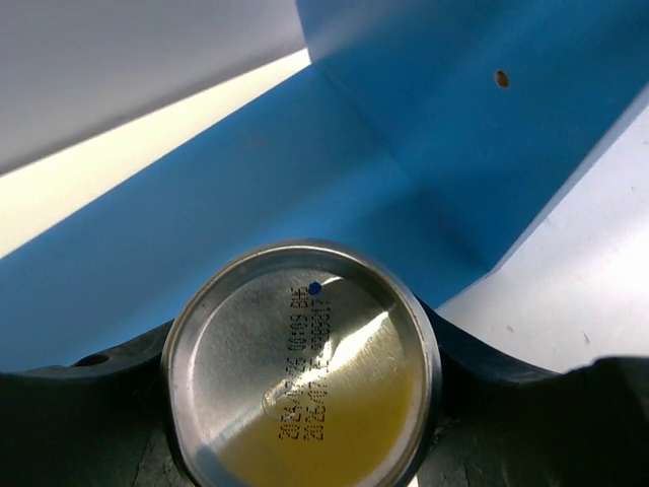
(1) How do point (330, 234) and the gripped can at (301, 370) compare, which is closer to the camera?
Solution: The gripped can at (301, 370).
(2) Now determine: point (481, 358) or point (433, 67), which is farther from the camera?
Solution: Point (433, 67).
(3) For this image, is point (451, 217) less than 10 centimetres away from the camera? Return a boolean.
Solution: False
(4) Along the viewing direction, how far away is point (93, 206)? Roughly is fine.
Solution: About 28 centimetres.
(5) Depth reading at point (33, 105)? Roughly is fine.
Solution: About 28 centimetres.
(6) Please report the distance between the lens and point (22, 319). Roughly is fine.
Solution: About 26 centimetres.
